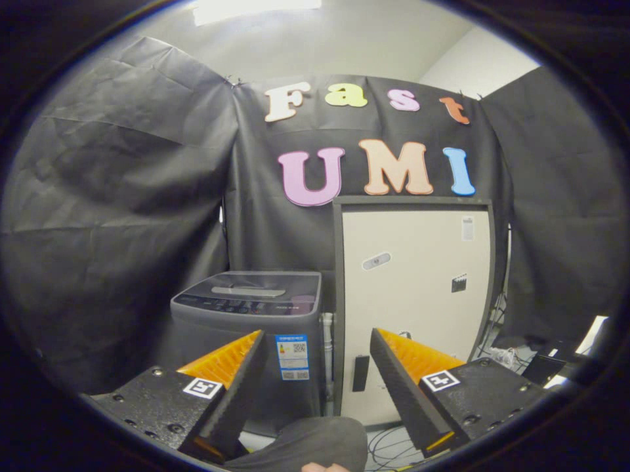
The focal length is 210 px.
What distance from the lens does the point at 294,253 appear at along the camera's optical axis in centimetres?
76.4

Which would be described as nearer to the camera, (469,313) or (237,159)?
(469,313)

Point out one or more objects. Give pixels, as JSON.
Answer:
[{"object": "tall cream cabinet door", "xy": [417, 289]}, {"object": "dark box", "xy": [541, 367]}, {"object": "grey top-loading washing machine", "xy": [252, 327]}]

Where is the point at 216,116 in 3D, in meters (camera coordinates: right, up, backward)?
(-0.445, 0.626, -0.753)

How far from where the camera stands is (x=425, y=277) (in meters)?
0.324

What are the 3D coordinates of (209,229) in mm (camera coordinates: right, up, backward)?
(-401, 30, -745)

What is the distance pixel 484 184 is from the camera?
0.691 meters

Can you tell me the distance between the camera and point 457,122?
713 millimetres

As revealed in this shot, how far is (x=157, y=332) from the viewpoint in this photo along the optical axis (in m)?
0.439

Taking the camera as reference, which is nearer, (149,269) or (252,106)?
(149,269)

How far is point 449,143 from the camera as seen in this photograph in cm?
71.3

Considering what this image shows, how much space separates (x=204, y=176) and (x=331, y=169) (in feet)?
1.566

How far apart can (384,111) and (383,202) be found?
70.5cm

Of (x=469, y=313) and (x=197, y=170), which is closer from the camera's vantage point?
(x=469, y=313)

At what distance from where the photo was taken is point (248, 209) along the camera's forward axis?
31.20 inches

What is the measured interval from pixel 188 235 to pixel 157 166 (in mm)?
295

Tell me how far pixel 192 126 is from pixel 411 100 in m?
0.965

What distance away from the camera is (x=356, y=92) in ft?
2.505
